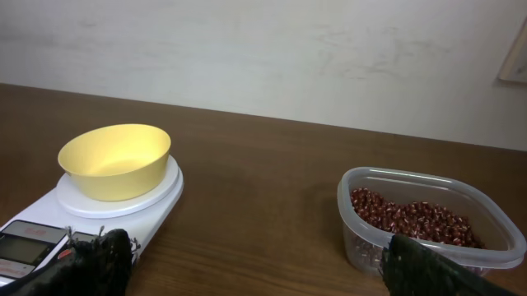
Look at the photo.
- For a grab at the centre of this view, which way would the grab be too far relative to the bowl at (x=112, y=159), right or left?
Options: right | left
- right
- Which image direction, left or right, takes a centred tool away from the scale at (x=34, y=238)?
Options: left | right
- right
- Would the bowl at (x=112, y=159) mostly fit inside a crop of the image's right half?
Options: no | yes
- no
